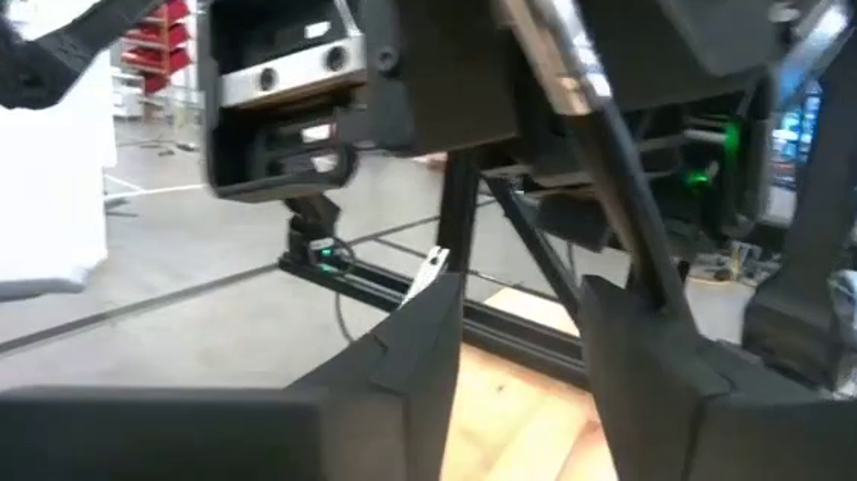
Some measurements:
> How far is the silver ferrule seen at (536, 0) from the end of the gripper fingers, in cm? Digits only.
6.6
